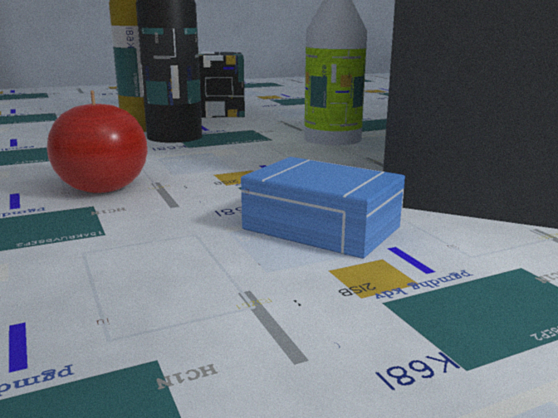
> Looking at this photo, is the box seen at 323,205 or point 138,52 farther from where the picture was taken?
point 138,52
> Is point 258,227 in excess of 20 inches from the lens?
no
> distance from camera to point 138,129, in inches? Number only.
16
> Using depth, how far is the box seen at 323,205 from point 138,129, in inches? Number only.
7
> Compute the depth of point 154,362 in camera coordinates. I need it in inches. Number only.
9
